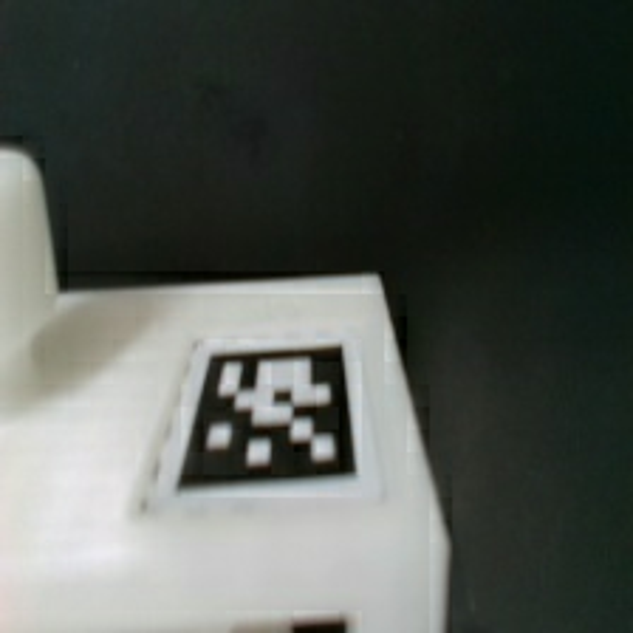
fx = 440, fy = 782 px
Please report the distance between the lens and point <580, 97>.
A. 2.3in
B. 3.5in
B
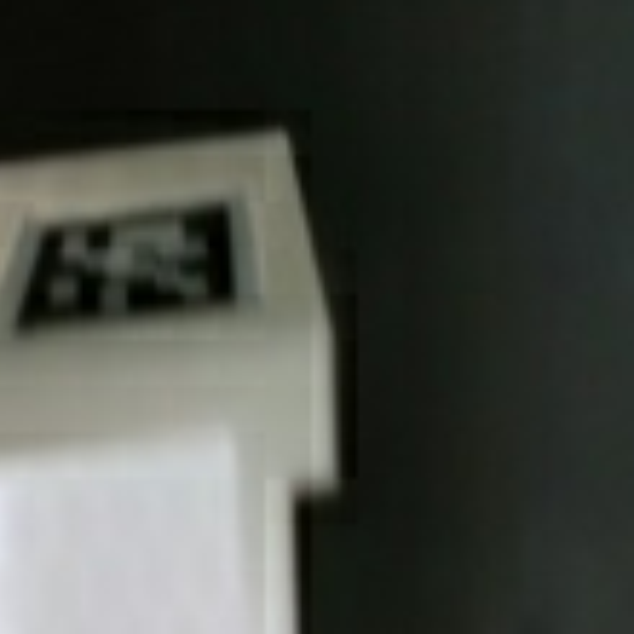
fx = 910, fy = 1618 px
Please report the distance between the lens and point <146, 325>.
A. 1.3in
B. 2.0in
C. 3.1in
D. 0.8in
C
